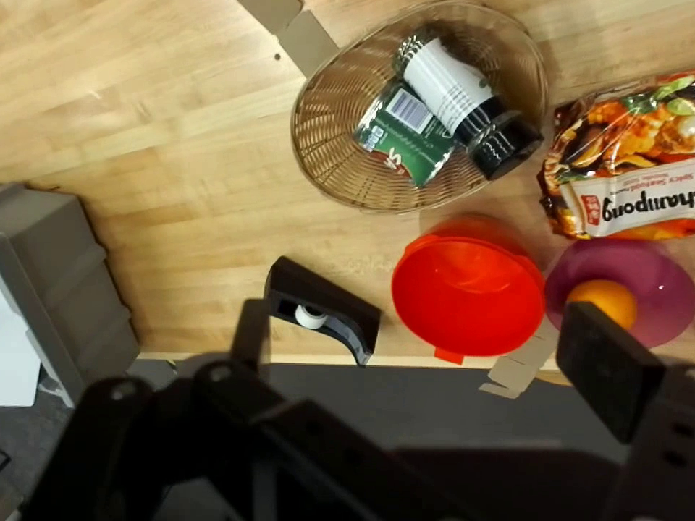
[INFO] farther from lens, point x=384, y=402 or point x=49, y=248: point x=384, y=402
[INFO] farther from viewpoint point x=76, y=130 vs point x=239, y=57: point x=76, y=130
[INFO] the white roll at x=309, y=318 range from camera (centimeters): 61.7
